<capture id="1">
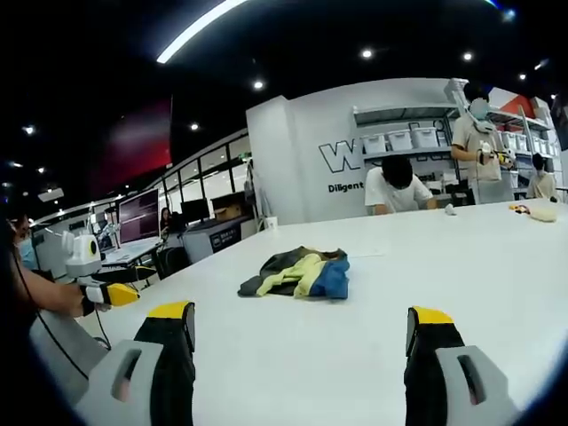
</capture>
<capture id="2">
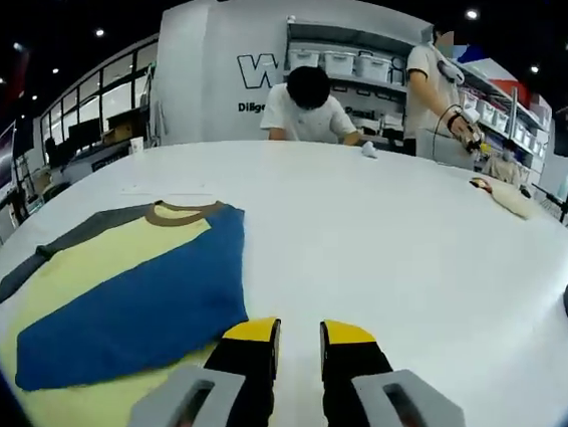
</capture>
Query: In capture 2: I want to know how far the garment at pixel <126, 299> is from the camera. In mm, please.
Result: 154 mm
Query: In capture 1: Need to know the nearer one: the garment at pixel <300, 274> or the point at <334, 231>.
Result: the garment at pixel <300, 274>
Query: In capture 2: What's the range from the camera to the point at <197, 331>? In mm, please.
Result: 137 mm
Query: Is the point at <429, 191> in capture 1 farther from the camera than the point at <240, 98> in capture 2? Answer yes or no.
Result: no
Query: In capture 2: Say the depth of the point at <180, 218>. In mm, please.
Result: 295 mm
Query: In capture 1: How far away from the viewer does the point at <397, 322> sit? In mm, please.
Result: 231 mm
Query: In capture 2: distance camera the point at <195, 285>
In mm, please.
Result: 180 mm
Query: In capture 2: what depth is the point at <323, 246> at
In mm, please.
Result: 252 mm
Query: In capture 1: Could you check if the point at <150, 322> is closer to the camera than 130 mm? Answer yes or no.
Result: yes
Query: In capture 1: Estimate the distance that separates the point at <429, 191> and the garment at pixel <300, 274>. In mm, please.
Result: 1253 mm
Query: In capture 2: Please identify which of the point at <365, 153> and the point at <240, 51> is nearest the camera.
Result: the point at <365, 153>
